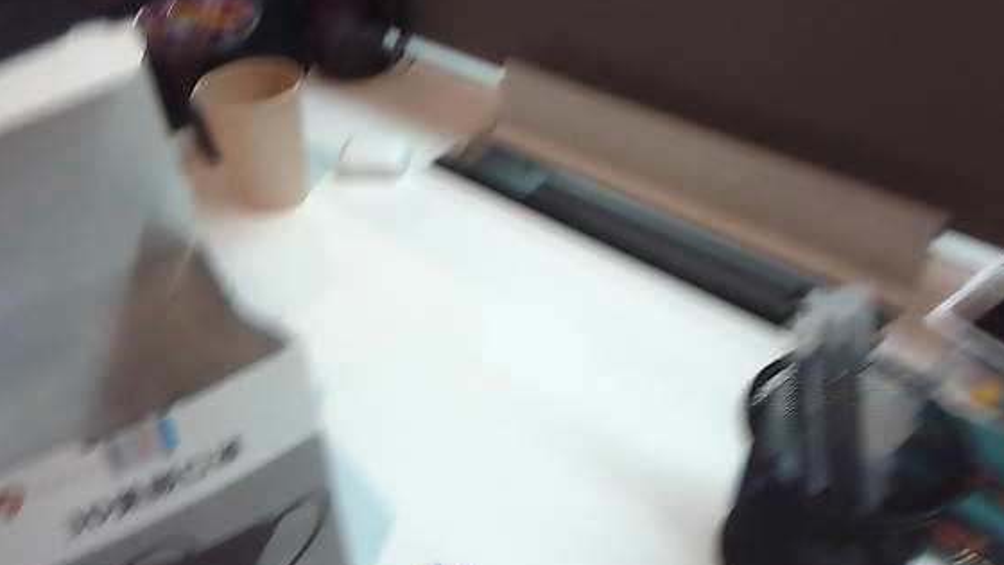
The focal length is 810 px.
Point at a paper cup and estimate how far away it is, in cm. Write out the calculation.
Position in the image: (246, 101)
Endpoints: (247, 60), (252, 203)
Size in pixels = √((252 − 247)² + (203 − 60)²) = 143 px
True size ≈ 10.6 cm
Depth = focal length × true size / size in pixels = 810 × 10.6 / 143 = 60.0 cm
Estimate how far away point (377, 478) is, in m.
0.43
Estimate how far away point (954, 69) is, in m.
0.49
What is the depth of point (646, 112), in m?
0.62
